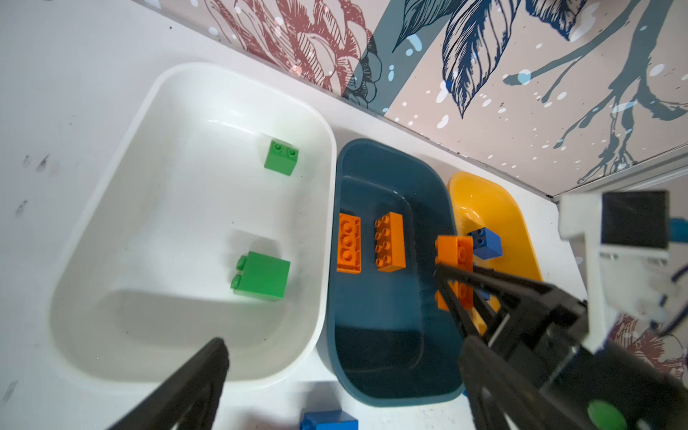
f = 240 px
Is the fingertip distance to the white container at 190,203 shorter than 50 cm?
yes
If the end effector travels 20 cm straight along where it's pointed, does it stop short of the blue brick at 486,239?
yes
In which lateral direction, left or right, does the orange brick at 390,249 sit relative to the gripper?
right
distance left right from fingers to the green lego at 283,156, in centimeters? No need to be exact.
6 cm left
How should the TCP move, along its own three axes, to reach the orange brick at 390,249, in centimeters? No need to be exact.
6 cm right, 8 cm down, 17 cm forward
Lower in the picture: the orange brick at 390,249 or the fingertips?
the fingertips
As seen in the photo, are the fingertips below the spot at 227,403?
no
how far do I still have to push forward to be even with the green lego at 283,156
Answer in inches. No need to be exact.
approximately 8 in
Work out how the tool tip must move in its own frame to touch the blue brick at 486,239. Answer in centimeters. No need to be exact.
22 cm right, 12 cm down, 25 cm forward
